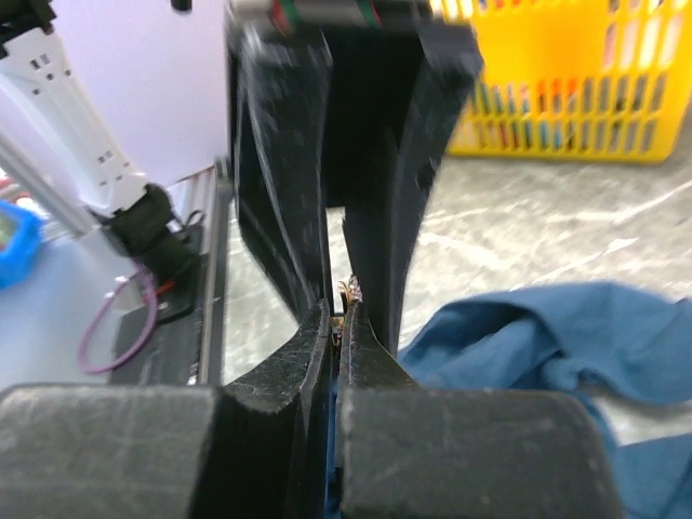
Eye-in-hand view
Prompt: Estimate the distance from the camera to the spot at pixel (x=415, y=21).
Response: 126 millimetres

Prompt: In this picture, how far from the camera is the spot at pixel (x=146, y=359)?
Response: 506 millimetres

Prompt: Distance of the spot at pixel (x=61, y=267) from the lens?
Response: 758 millimetres

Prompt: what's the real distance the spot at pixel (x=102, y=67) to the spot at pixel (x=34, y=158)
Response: 218 millimetres

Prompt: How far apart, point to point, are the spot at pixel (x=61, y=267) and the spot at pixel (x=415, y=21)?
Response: 840 millimetres

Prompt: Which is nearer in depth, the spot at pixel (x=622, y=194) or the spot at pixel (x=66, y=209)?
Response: the spot at pixel (x=622, y=194)

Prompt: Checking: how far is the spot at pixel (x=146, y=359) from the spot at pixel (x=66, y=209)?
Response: 477 millimetres

